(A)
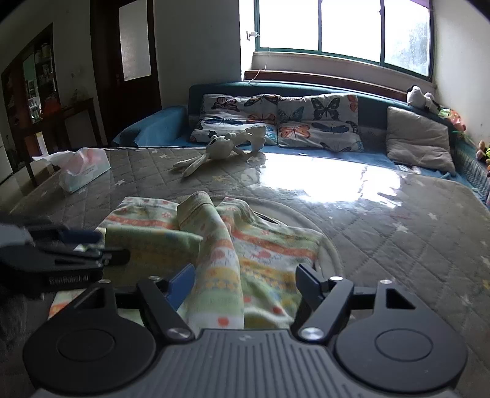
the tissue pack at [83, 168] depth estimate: 407 mm
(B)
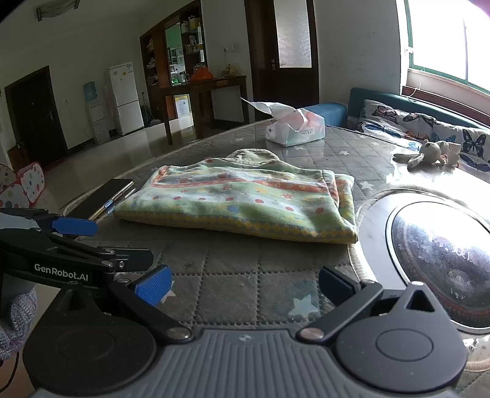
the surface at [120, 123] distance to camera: 3630 mm
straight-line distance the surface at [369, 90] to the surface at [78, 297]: 1986 mm
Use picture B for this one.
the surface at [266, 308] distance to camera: 179 mm
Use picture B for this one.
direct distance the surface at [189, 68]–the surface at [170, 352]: 3868 mm
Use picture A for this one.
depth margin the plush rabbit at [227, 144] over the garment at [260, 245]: 178 mm
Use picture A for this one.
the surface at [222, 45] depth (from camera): 1479 mm
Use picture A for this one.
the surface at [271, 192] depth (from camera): 373 mm
